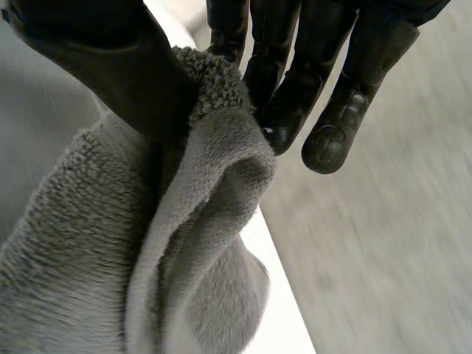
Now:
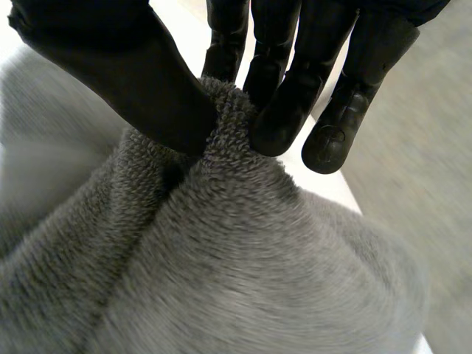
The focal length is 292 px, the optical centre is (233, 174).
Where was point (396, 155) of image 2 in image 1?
hidden
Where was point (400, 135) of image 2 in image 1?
hidden
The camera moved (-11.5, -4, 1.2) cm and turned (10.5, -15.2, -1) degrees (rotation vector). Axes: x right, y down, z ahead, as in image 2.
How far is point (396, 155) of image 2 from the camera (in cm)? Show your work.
In image 1: hidden, so can't triangulate
Depth by eye ~ 69.0 cm
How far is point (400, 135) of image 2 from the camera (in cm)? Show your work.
In image 1: hidden, so can't triangulate
Depth by eye ~ 69.9 cm
